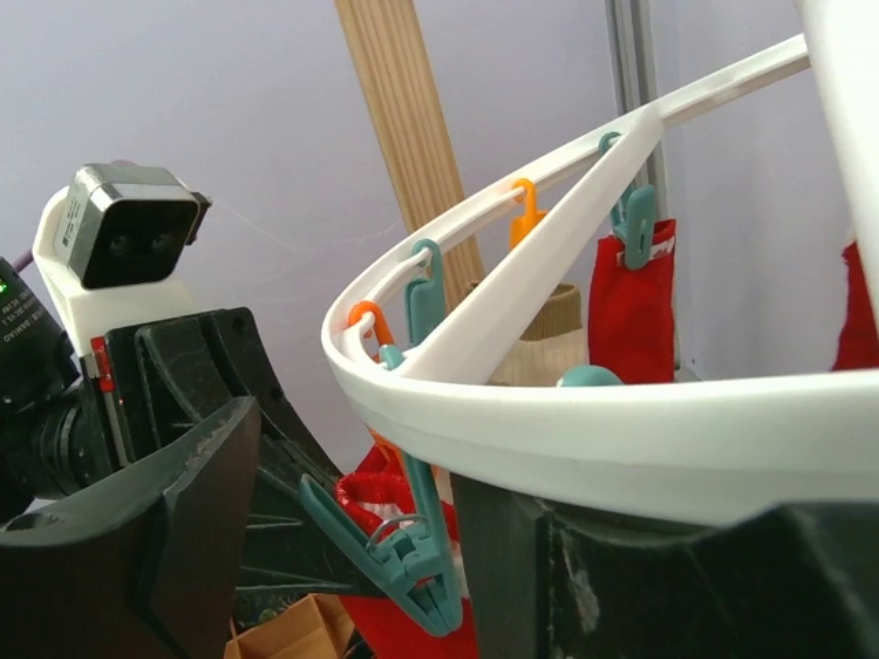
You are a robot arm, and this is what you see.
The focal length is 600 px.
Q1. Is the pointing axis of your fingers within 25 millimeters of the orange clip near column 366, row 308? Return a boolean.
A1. true

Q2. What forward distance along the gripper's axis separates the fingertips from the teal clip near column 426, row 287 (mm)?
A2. 56

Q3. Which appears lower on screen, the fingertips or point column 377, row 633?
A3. point column 377, row 633

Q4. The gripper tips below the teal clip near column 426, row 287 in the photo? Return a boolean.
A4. true

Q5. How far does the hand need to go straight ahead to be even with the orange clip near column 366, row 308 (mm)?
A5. 43

